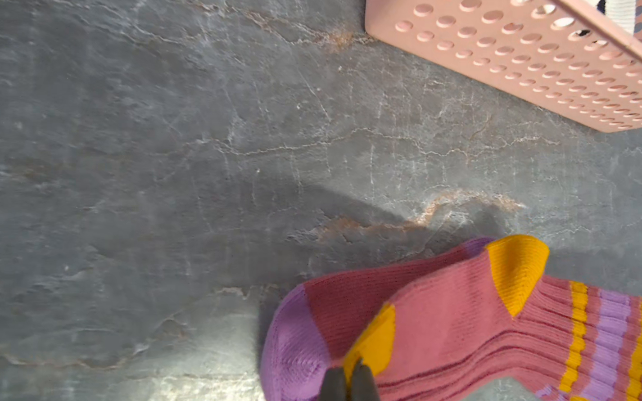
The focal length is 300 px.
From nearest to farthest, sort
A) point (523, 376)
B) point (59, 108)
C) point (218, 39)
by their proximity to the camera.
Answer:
1. point (59, 108)
2. point (218, 39)
3. point (523, 376)

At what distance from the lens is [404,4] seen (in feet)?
0.490

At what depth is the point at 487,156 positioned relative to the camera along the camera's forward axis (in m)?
0.220

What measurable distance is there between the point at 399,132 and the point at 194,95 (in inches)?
4.60

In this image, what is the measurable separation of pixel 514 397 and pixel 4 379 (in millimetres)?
300

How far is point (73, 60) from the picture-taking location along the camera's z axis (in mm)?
132

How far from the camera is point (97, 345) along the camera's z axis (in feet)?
0.428

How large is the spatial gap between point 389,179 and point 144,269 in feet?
0.446

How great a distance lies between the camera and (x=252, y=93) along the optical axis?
0.158 m

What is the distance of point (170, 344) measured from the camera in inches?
5.52

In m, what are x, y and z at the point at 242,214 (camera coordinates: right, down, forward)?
(-0.038, 0.007, 0.154)

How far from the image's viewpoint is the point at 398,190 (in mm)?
189

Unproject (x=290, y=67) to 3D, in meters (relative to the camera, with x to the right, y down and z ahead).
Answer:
(-0.016, -0.066, 0.166)

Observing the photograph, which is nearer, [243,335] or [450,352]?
[243,335]

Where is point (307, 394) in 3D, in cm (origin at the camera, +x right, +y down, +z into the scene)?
(-0.6, 9.0, 14.8)

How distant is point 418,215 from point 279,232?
0.092 meters

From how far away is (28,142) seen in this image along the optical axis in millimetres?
126

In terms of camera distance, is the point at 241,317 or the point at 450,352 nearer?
the point at 241,317

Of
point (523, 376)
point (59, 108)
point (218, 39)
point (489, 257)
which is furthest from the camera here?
point (523, 376)

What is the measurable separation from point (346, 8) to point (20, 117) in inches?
6.30

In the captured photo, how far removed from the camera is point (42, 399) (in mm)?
124

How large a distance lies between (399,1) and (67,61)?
5.77 inches

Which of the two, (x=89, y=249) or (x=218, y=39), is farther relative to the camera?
(x=218, y=39)
